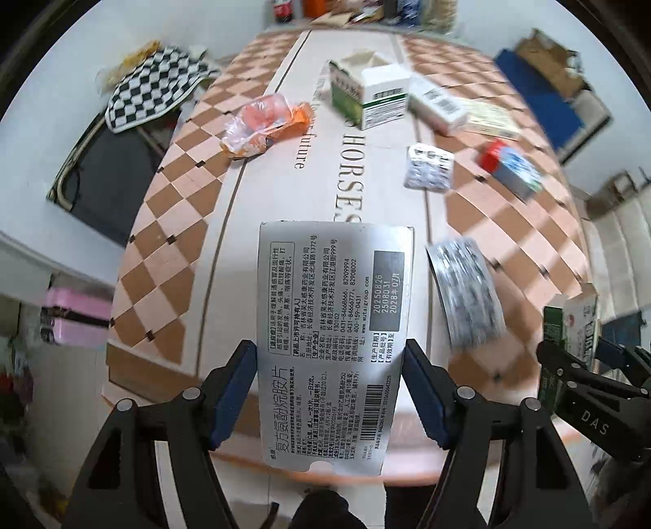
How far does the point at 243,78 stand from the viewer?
1.165 feet

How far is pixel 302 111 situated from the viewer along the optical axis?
0.855 feet

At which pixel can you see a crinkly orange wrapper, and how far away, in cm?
(263, 128), 24.8 cm

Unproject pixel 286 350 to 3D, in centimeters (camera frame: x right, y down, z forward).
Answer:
(-1.8, 3.5, 11.2)

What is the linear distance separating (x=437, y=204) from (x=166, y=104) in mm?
969

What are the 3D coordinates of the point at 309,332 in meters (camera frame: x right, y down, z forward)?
(-0.007, 0.025, 0.110)

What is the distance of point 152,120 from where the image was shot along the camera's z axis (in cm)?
63.5

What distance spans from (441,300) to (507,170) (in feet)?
0.654

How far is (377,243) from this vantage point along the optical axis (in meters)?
0.105

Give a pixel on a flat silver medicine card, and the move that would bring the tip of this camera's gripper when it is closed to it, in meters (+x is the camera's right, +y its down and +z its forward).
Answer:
[336, 326], offset (0.005, -0.013, -0.022)

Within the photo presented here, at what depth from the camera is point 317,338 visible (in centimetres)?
11.0

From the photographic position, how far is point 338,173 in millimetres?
265

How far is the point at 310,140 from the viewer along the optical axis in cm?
28.3

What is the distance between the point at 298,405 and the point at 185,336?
0.171 m

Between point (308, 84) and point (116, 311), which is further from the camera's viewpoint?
point (308, 84)

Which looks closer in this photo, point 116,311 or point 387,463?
point 387,463

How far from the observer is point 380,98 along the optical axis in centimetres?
24.6

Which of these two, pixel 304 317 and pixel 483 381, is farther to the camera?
pixel 483 381

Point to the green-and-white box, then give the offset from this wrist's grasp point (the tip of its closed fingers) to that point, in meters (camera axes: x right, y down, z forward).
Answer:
(368, 98), offset (0.052, -0.248, 0.111)

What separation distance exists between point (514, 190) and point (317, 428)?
1.124 ft
